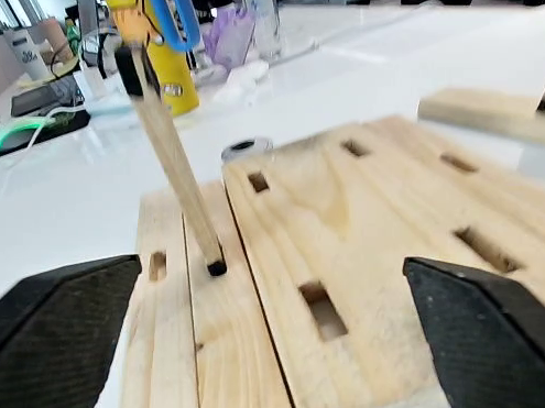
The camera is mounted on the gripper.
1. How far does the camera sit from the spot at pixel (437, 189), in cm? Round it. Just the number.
21
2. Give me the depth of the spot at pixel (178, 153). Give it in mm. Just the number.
147
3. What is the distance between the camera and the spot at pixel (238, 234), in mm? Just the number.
216
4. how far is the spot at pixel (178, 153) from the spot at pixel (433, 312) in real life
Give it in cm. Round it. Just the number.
11
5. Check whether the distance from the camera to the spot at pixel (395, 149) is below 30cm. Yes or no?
yes
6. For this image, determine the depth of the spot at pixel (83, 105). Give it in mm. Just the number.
686
